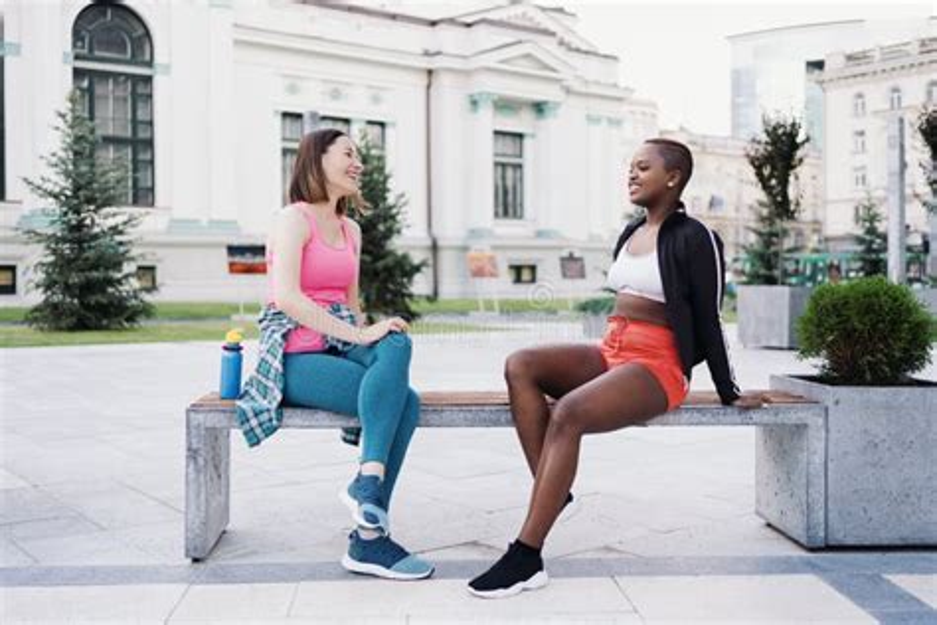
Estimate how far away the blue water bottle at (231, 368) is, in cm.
445.7
